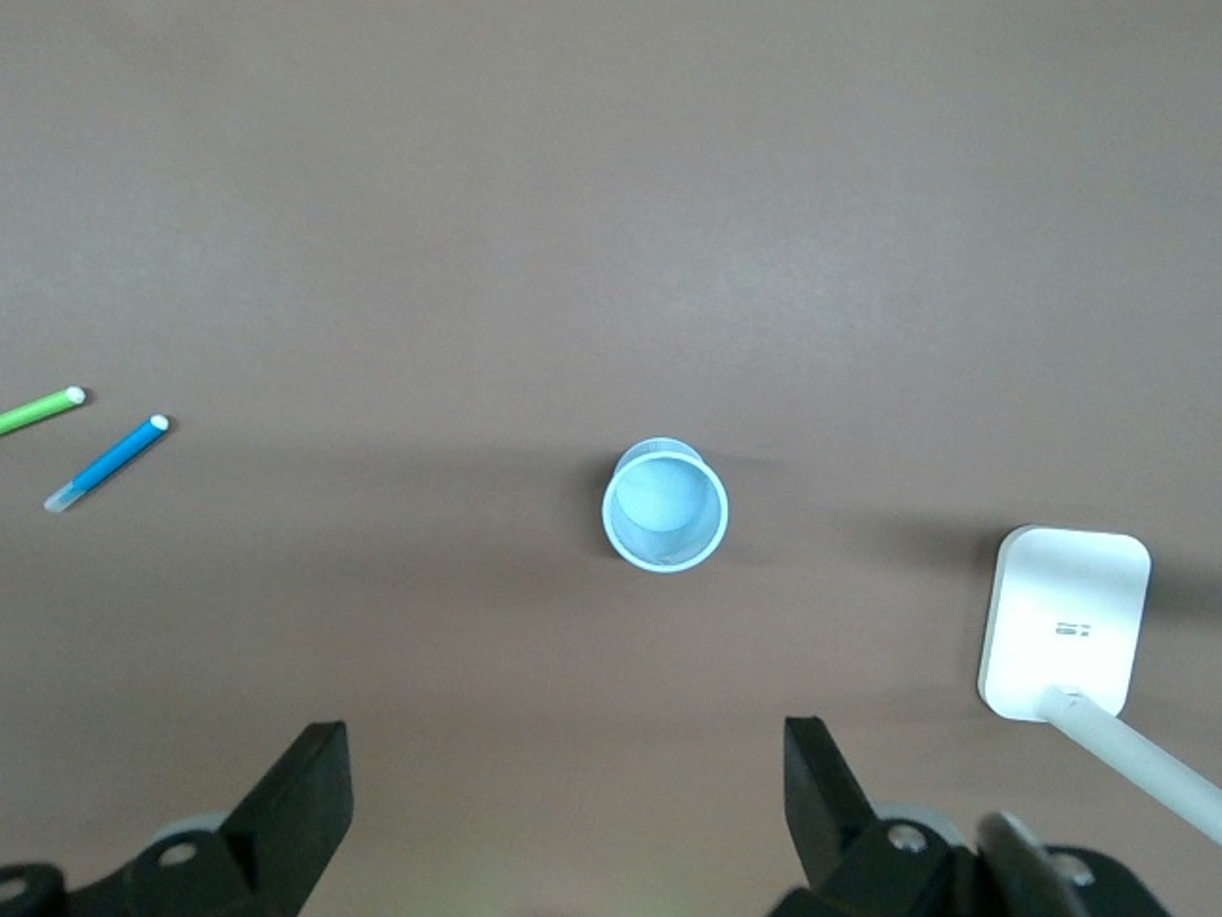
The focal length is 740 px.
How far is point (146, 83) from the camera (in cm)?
60.0
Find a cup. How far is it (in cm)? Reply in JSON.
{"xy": [663, 505], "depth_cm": 62.5}
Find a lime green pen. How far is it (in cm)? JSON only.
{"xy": [73, 396], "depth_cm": 62.1}
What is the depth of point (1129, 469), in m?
0.614
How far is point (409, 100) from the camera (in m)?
0.595
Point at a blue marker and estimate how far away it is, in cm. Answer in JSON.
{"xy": [149, 430], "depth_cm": 62.6}
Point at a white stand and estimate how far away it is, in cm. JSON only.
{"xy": [1062, 631], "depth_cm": 61.7}
